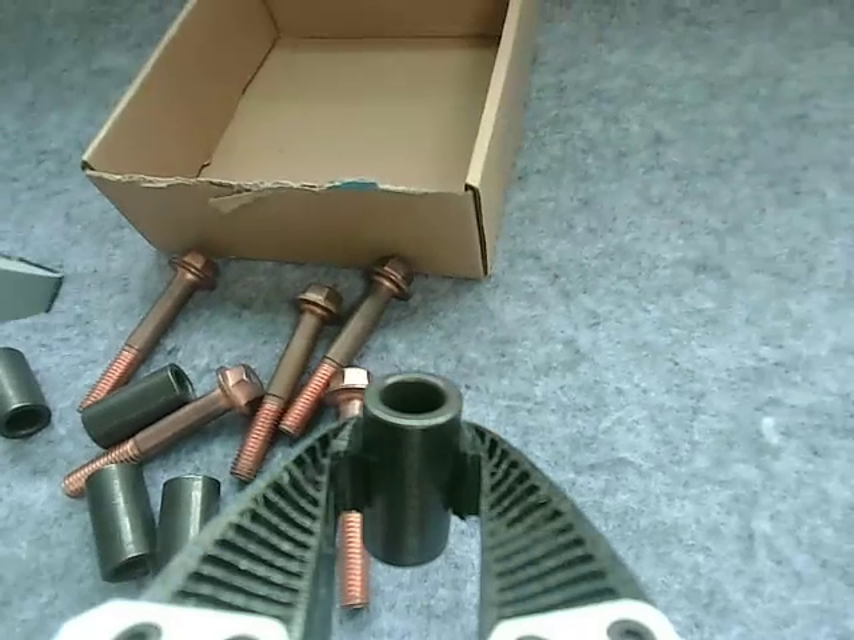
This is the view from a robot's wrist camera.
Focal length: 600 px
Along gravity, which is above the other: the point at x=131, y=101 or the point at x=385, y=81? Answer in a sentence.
Of the point at x=131, y=101 and the point at x=385, y=81, the point at x=131, y=101 is higher.

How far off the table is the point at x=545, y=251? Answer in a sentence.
The point at x=545, y=251 is 0 mm above the table.

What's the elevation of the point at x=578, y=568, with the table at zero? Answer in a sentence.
The point at x=578, y=568 is 100 mm above the table.

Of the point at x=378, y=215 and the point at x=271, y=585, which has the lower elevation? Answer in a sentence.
Of the point at x=378, y=215 and the point at x=271, y=585, the point at x=378, y=215 is lower.

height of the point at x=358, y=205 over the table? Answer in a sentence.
The point at x=358, y=205 is 43 mm above the table.

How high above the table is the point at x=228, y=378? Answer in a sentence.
The point at x=228, y=378 is 16 mm above the table.

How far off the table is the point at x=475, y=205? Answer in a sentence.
Measured up from the table, the point at x=475, y=205 is at 43 mm.

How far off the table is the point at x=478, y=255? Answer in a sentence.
Relative to the table, the height of the point at x=478, y=255 is 17 mm.

